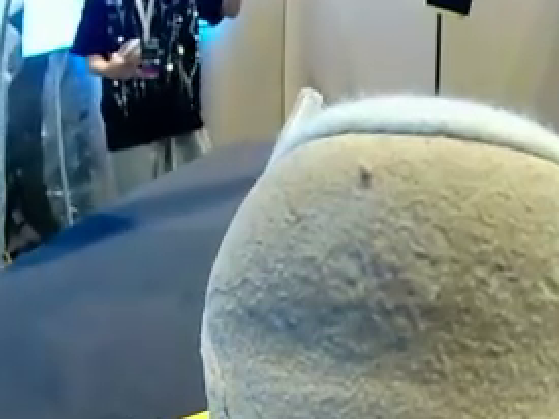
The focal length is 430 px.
I'd like the distance from the camera to the point at (362, 204). In mm, please.
Around 56 mm.
Distance from camera to the point at (450, 57): does it exceed 3000 mm? True or false?
False.
Distance of the point at (377, 155) from the lens? In mm, please.
Around 57 mm.
I'm trying to figure out how much farther back the point at (157, 13) is than the point at (133, 255). Any idea? In mm, please.
Around 944 mm.
